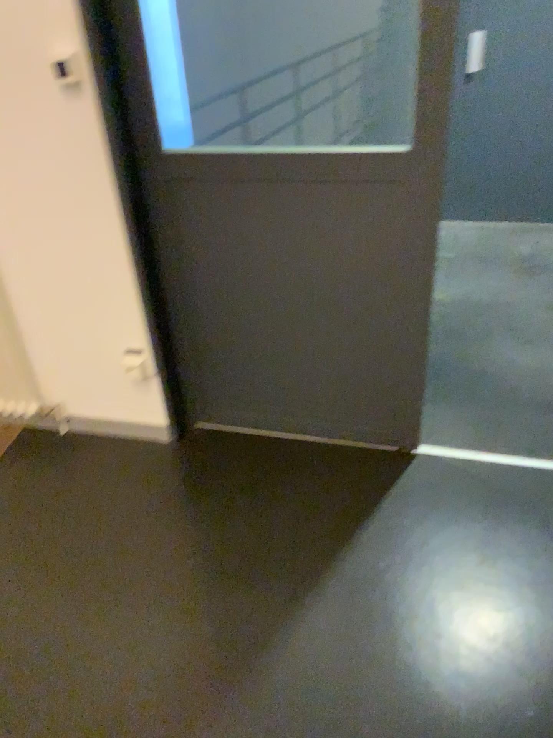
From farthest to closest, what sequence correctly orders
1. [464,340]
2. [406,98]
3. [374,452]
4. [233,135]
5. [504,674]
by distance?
[464,340]
[374,452]
[233,135]
[406,98]
[504,674]

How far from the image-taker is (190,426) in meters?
2.36

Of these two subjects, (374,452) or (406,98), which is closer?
(406,98)

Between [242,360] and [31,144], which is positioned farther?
[242,360]

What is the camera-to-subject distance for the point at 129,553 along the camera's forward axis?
1869 mm

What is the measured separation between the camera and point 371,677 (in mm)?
1499

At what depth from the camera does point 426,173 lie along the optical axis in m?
1.67

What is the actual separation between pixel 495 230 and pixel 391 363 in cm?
232

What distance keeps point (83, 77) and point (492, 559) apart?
1.78 meters

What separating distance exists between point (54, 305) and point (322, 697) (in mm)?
1519

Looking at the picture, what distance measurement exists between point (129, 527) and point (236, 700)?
26.7 inches

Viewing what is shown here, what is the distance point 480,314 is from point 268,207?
1544 millimetres

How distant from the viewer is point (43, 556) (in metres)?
1.88

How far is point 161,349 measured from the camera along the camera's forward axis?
2.15 meters

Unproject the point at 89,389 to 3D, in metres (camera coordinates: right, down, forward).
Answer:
(-0.72, 0.11, 2.35)

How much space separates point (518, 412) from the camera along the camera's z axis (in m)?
2.31

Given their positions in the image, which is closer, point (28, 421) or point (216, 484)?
point (216, 484)

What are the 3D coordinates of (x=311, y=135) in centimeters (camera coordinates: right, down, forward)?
(10, -63, 171)

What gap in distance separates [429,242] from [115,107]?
96cm

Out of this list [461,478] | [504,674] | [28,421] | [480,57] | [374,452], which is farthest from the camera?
[480,57]

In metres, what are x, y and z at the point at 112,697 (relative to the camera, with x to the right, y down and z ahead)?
(-0.40, 0.83, 1.50)

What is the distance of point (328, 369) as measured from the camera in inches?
83.3

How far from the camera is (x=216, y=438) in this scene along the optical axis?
90.7 inches
